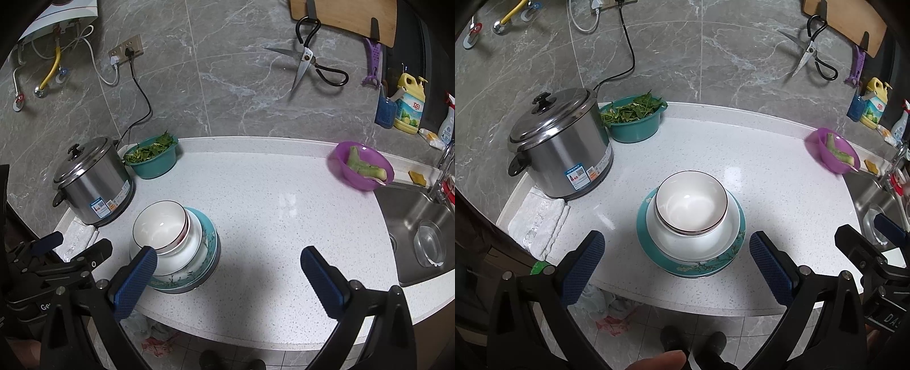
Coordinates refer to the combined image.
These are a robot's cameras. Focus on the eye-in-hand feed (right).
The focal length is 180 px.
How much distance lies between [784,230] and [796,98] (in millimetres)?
512

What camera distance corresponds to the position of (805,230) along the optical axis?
330 millimetres

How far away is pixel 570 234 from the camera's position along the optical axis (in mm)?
336

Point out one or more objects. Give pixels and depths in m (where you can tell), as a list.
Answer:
- teal plate (708, 267)
- white counter (768, 159): 0.471 m
- white bowl (691, 199)
- white towel (538, 219): 0.333 m
- white plate (720, 236)
- steel cooker (560, 142): 0.299 m

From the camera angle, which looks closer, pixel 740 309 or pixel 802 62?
pixel 740 309

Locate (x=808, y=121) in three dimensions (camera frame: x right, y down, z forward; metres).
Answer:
(0.537, -0.261, 0.557)

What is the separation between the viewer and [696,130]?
0.557 metres

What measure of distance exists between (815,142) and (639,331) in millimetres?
1438

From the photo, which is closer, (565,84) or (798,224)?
(798,224)

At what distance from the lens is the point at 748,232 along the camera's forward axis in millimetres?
337

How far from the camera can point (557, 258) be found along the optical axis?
29.3 centimetres

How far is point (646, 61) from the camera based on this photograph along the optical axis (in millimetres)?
516

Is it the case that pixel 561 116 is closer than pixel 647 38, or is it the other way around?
pixel 561 116

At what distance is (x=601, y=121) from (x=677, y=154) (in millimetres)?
228

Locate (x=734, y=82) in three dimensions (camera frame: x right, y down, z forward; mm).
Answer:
(192, -363, 529)

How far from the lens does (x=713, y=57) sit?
0.471 m

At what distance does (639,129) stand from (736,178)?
1.030 ft

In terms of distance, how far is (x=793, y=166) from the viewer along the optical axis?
0.456 meters
